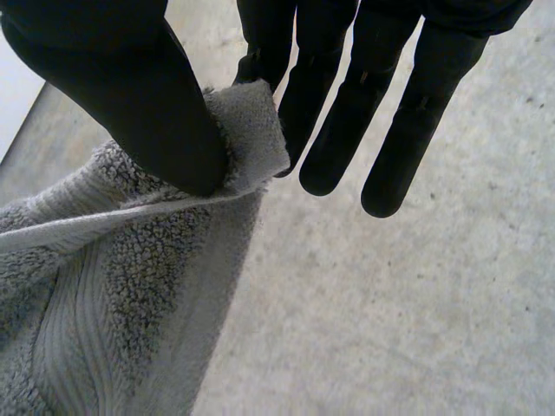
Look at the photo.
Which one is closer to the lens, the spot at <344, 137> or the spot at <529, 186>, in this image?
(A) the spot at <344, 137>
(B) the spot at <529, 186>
A
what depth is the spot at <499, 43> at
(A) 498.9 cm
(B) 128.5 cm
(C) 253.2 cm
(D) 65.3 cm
D
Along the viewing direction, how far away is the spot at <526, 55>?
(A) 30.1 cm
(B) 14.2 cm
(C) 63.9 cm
C
